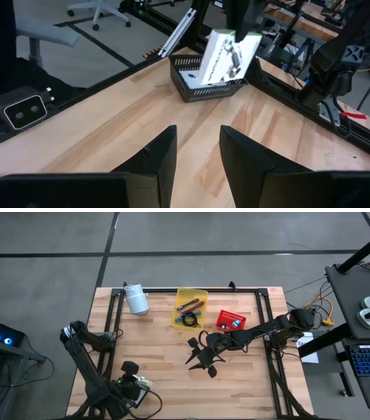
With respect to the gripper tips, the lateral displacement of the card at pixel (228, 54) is 2.4in to the right.
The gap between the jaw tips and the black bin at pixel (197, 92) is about 10.3in.
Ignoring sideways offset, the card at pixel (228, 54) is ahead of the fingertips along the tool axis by 8.8in.
